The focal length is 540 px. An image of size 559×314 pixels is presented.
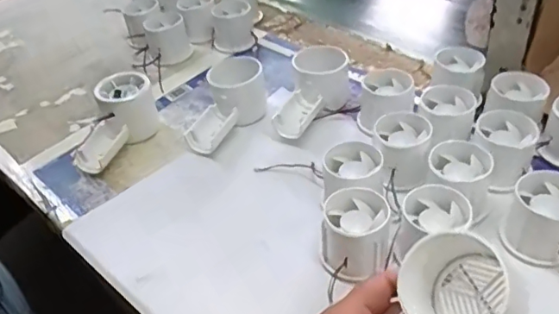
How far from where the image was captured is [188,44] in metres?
0.716

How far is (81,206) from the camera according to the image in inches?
20.30

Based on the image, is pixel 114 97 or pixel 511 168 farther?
pixel 114 97

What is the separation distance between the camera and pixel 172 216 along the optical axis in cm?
51.5

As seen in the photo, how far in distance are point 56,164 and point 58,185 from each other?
2.7 cm

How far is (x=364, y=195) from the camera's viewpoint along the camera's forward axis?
1.419ft

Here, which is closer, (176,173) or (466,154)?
(466,154)

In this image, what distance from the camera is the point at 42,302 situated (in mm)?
790

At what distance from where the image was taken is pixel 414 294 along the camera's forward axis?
305mm

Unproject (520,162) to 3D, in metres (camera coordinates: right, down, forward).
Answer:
(0.205, 0.005, 0.459)

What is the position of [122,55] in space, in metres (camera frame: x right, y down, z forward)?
(-0.217, -0.140, 0.748)

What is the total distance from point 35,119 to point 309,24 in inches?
14.85

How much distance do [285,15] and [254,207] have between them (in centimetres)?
36.4

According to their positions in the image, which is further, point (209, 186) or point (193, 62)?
point (193, 62)

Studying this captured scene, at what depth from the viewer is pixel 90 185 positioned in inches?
20.92

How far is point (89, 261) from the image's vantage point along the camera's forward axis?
472 millimetres

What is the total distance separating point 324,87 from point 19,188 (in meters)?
0.325

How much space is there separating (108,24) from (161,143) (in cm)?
28.5

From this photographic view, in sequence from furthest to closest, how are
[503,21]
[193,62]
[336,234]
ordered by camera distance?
[193,62]
[503,21]
[336,234]

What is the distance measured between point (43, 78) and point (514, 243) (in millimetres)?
607

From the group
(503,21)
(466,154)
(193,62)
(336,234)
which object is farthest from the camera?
(193,62)

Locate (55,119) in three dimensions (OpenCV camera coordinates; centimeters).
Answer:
(-27.0, -4.5, 65.3)

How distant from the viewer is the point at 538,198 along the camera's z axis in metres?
0.415
